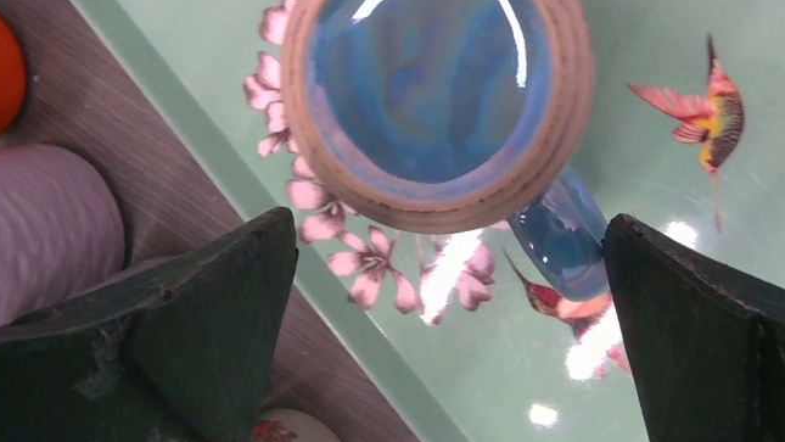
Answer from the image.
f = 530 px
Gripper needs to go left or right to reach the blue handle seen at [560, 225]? right
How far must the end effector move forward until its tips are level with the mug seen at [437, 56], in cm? 2
